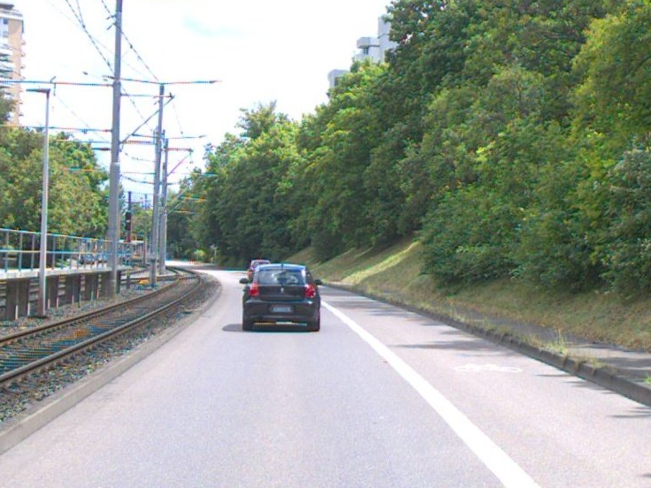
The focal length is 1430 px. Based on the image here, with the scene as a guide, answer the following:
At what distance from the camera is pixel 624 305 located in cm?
2750

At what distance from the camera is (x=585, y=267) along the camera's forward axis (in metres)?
32.0

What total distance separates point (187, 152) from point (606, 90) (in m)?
51.9

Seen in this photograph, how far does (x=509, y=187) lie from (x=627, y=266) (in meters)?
13.4

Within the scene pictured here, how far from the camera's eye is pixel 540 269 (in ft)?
121

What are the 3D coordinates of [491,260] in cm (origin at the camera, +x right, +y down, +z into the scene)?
(484, 45, 4156)

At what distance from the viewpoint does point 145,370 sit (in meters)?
19.8

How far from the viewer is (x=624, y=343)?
942 inches

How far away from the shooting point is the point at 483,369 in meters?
20.7

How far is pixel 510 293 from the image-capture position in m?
39.6

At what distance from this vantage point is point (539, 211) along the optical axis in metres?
38.4

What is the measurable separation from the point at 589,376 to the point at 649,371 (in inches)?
60.6

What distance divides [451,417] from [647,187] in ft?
47.5

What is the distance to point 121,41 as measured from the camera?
173ft

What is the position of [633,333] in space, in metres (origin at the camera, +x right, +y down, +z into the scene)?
(5.25, 1.45, 24.15)

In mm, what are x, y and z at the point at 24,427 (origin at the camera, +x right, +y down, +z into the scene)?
(-2523, 1470, 12054)

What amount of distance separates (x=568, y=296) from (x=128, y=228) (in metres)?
33.0
